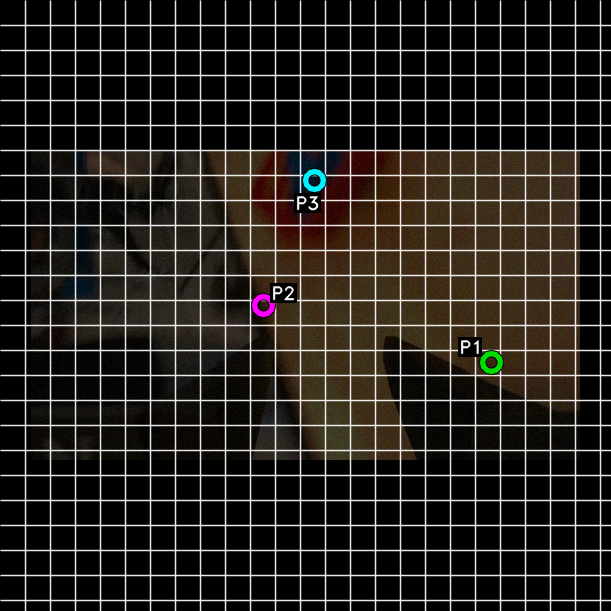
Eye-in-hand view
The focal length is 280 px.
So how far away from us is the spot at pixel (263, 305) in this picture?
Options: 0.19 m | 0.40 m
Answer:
0.40 m
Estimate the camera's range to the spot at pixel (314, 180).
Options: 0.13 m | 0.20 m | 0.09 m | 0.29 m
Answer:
0.29 m
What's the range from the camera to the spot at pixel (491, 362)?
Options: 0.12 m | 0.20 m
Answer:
0.20 m
